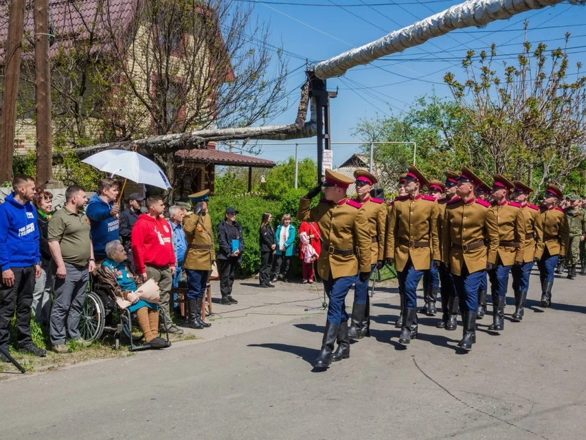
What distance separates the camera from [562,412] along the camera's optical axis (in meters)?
5.93

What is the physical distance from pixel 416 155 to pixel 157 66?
18516 millimetres

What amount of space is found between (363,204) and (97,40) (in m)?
14.8

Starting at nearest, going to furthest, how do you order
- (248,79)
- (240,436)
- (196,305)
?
(240,436)
(196,305)
(248,79)

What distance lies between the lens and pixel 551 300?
1314 cm

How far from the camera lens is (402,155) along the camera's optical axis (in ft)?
139

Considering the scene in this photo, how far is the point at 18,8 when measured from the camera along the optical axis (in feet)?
37.7

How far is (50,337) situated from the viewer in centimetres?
815

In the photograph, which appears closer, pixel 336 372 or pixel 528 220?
pixel 336 372

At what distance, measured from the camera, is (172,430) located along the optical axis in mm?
5335

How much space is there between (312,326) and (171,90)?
11.6m

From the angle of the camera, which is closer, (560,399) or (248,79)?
(560,399)

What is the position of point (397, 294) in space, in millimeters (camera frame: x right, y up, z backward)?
(2165, -1545, -13954)

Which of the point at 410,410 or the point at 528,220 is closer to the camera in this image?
the point at 410,410

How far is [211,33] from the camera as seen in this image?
63.8ft

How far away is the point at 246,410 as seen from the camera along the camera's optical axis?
586cm

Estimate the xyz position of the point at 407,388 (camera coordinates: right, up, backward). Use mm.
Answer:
(1131, -1662, -6633)

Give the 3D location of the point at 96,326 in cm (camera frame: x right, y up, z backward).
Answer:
(-244, -133, -837)

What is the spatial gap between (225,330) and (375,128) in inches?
1673

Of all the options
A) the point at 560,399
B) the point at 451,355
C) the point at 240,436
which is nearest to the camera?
the point at 240,436

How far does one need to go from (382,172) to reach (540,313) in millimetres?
31189

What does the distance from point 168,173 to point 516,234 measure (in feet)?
39.0

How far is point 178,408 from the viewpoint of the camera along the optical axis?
5898 mm
